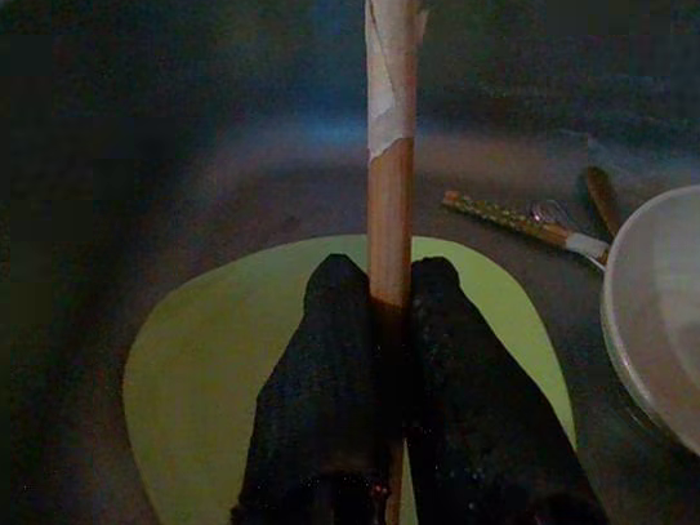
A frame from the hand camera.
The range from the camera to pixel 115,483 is two hundred fifty-one millimetres.
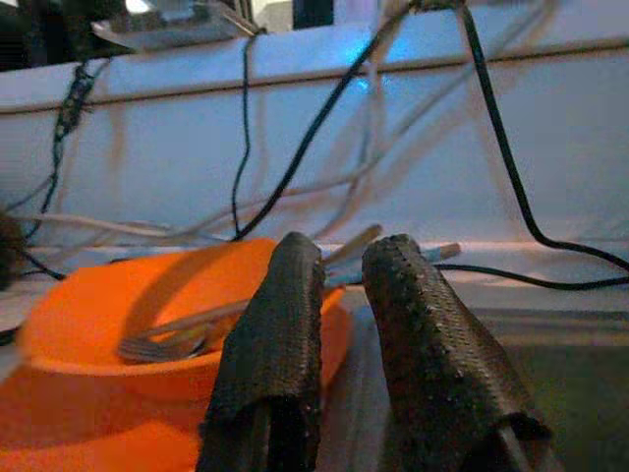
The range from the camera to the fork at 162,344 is two hundred seventy-one millimetres.
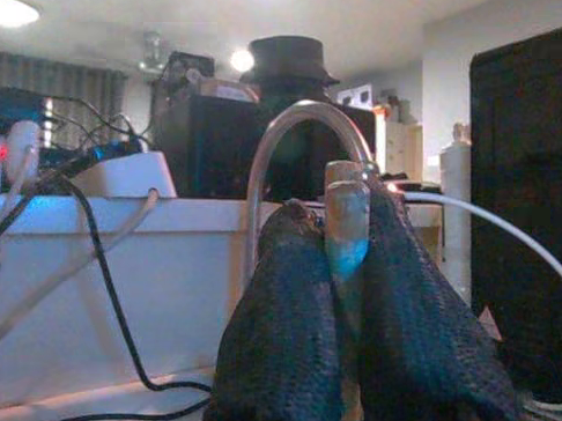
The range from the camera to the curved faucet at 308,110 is four hundred thirty-three millimetres.
